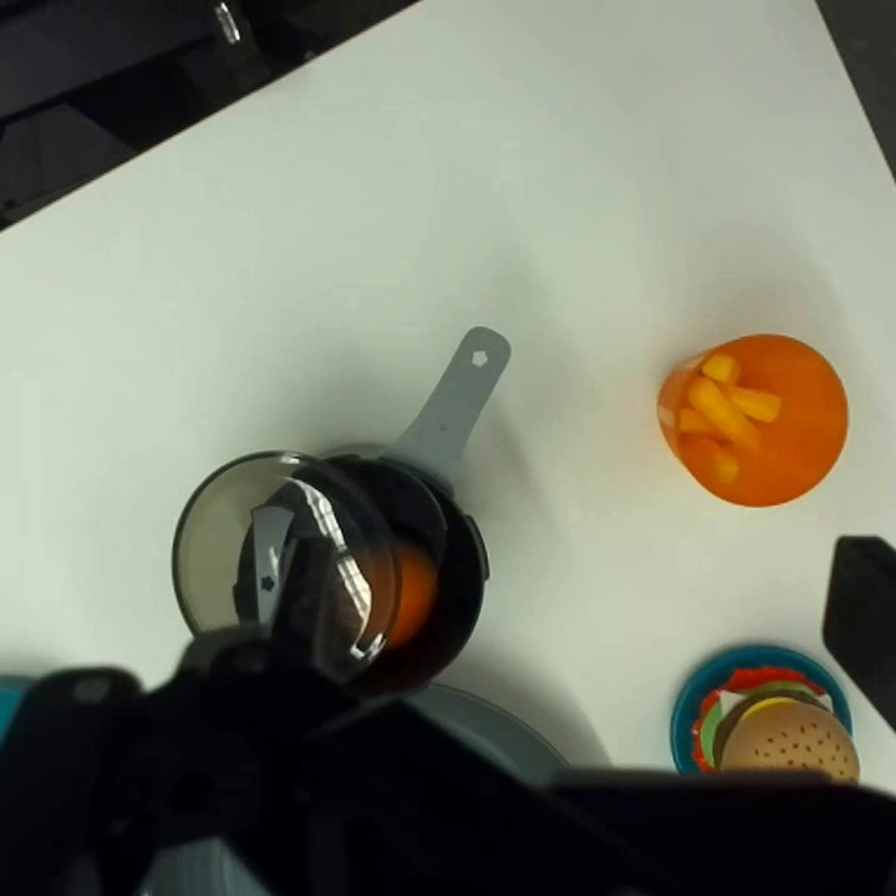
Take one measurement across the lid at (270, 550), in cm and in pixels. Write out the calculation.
Physical size ≈ 11.0 cm
Edge pixels: (179, 521), (397, 590)
Size in the image = √((397 − 179)² + (590 − 521)²) = 229 px
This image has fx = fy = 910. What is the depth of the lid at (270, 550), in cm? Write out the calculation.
Depth = focal length × physical size ÷ size in the image = 910 × 11.0 ÷ 229 = 43.7 cm
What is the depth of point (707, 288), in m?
0.480
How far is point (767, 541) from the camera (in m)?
0.497
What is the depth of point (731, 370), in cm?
43.2
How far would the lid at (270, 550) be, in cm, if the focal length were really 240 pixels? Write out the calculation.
Depth = focal length × physical size ÷ size in the image = 240 × 11.0 ÷ 229 = 11.5 cm
